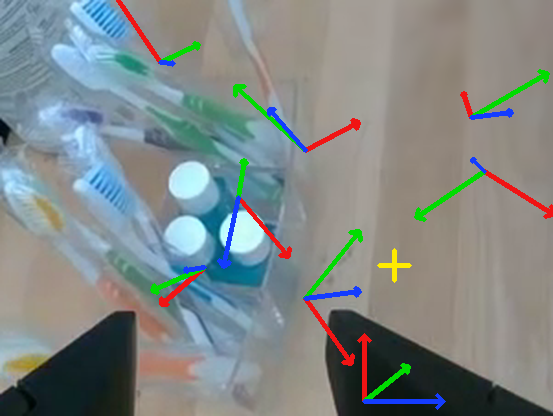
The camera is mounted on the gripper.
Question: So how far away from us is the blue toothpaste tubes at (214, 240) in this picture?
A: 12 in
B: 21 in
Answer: A

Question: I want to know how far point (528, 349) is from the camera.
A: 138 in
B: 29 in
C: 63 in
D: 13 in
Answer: D

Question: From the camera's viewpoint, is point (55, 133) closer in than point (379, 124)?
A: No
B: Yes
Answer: B

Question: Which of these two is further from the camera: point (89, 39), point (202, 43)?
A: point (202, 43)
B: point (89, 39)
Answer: A

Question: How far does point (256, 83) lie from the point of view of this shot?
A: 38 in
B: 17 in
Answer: B

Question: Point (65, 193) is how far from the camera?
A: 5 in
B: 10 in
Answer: B

